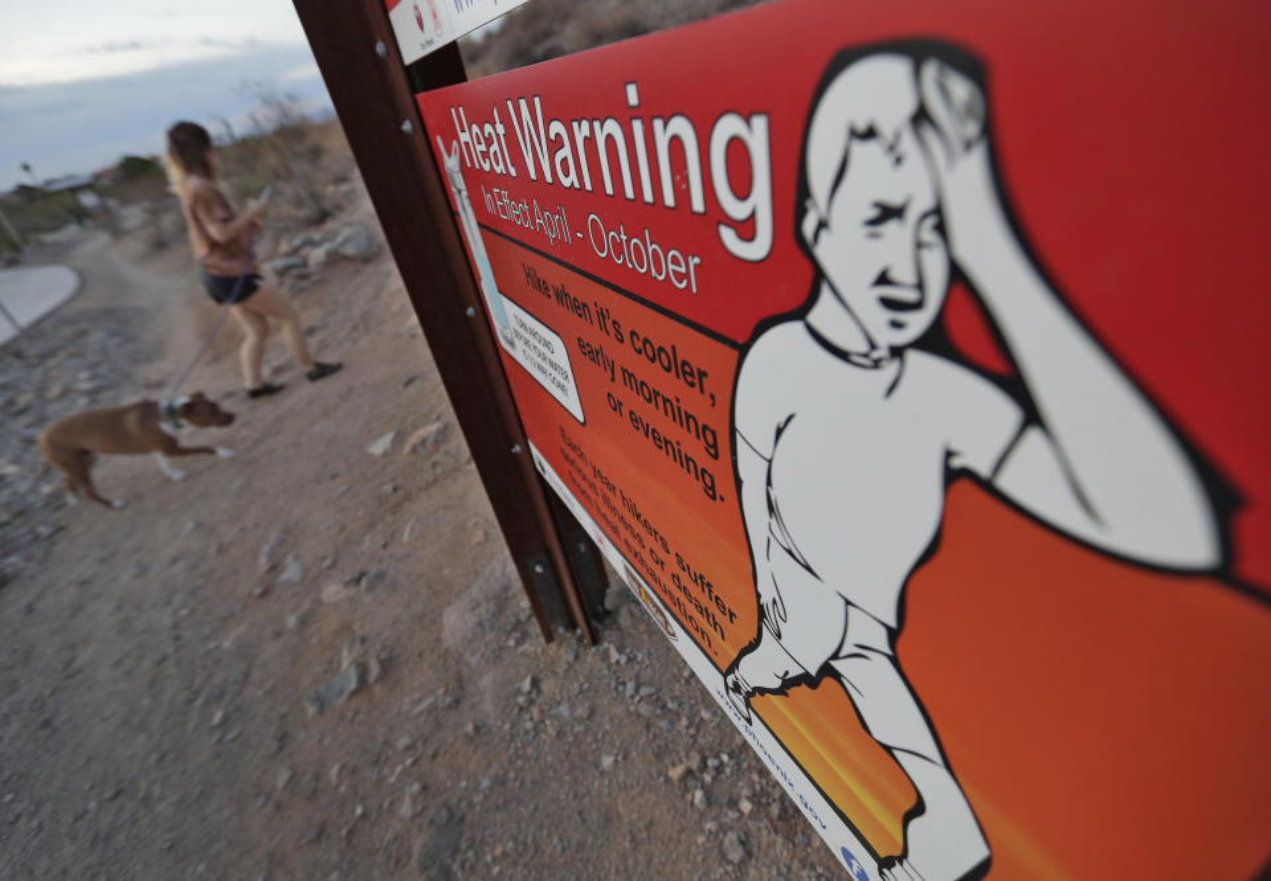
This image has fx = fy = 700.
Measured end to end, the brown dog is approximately 3 feet.
